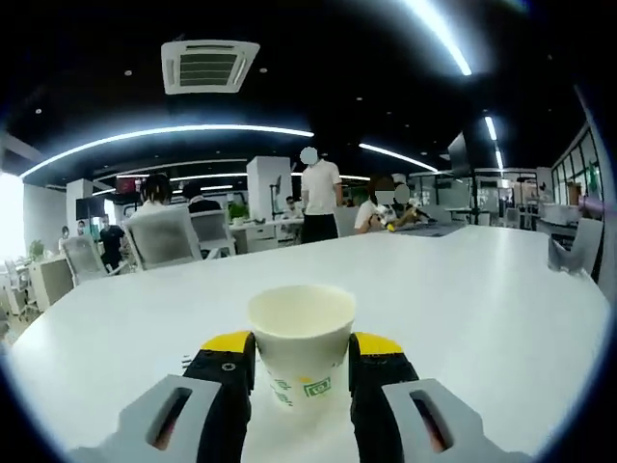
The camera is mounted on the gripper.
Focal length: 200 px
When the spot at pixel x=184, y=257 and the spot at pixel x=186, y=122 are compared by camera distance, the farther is the spot at pixel x=186, y=122.
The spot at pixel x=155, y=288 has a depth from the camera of 42.7 cm.
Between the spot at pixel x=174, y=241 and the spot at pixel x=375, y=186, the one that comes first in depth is the spot at pixel x=174, y=241.
